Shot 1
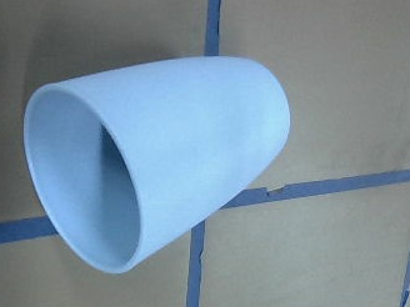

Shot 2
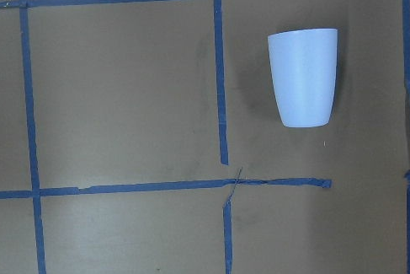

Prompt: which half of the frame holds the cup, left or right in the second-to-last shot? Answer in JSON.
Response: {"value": "left"}

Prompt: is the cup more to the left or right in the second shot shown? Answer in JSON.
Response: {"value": "right"}

